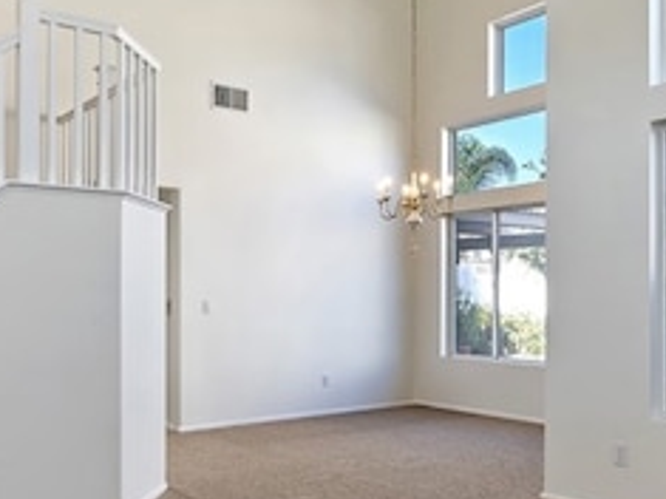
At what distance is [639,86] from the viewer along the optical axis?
4571 millimetres

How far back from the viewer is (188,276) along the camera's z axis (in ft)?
24.7

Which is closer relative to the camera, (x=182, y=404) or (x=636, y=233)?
(x=636, y=233)

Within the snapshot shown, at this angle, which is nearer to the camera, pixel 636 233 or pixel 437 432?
pixel 636 233

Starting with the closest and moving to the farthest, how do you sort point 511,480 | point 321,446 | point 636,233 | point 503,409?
point 636,233 → point 511,480 → point 321,446 → point 503,409

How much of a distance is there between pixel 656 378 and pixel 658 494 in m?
0.65

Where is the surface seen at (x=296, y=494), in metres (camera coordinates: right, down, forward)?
(-0.24, 1.61, 5.01)

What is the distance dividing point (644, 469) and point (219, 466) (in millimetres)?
3030

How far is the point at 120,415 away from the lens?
4281 millimetres

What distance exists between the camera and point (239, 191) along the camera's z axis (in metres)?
7.98

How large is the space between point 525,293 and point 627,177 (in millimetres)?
3914

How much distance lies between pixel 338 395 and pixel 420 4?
15.6 feet

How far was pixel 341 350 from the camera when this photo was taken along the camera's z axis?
868 centimetres

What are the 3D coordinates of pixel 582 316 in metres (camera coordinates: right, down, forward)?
(1.52, 0.42, 4.77)

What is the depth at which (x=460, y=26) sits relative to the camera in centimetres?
906

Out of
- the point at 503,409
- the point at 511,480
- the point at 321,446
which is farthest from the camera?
the point at 503,409

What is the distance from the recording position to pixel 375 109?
9207mm

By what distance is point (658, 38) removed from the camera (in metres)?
4.55

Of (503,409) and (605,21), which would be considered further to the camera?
(503,409)

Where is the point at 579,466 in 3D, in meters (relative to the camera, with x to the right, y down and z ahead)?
(1.51, 1.34, 4.74)

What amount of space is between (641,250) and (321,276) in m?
4.50

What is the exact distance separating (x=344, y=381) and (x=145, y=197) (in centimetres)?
432

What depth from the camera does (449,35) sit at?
9.21 meters
